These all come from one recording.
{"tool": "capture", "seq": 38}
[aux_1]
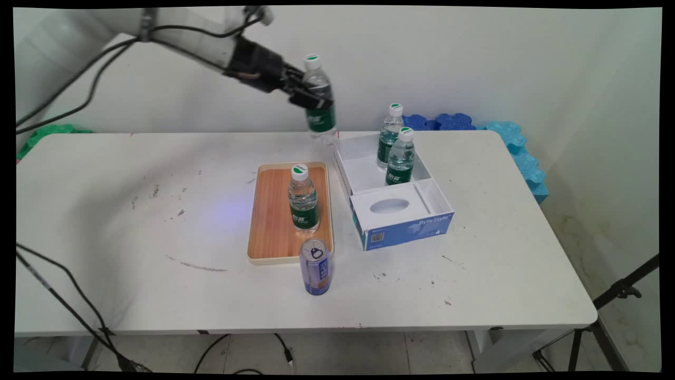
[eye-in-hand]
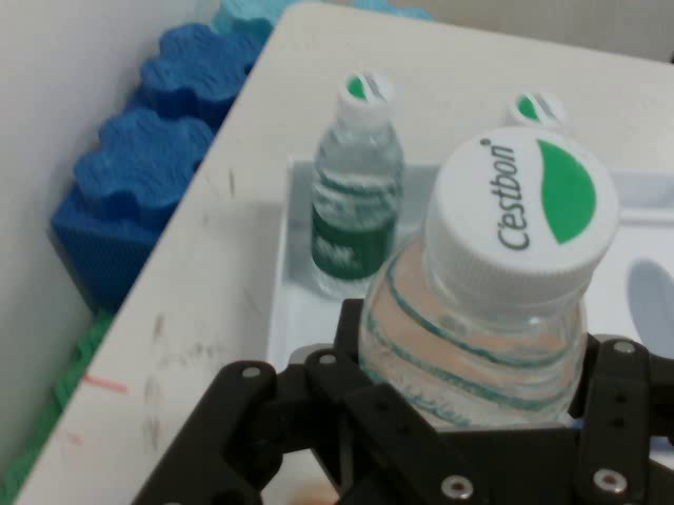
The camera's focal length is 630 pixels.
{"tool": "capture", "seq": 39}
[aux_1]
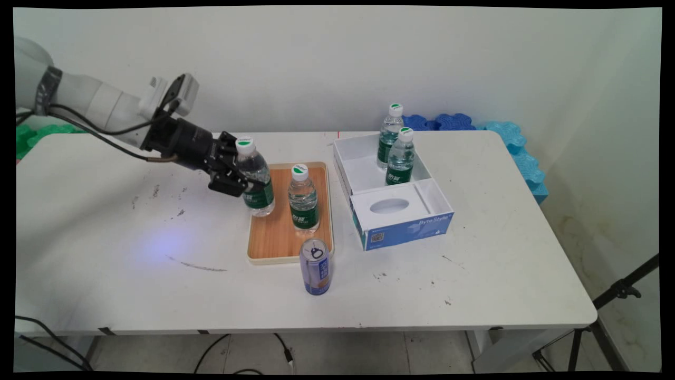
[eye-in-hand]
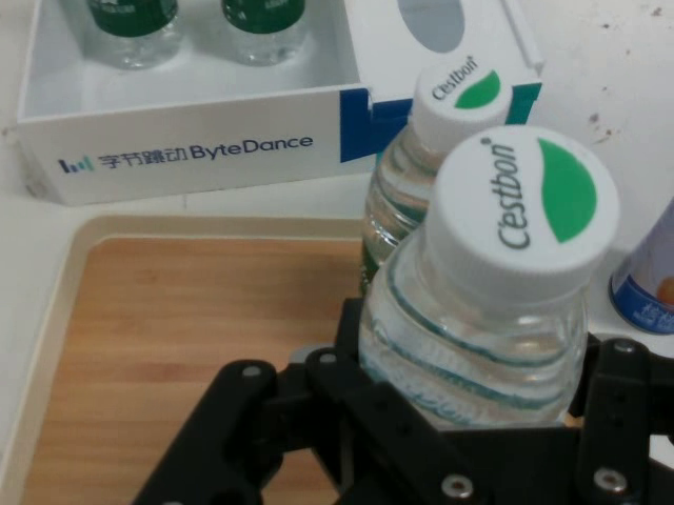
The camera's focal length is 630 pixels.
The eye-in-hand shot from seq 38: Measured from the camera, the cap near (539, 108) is 0.34 m away.
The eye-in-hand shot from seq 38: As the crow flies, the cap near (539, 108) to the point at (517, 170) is 0.23 m.
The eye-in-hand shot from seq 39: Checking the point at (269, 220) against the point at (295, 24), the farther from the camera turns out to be the point at (295, 24).
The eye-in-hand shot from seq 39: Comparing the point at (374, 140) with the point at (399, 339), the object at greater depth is the point at (374, 140).
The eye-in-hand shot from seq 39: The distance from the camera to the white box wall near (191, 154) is 0.39 m.
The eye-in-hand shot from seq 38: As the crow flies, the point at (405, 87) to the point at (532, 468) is 0.57 m.
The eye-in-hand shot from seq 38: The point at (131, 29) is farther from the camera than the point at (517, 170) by 0.55 m.
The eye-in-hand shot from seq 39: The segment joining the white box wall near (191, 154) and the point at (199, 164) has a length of 0.01 m.
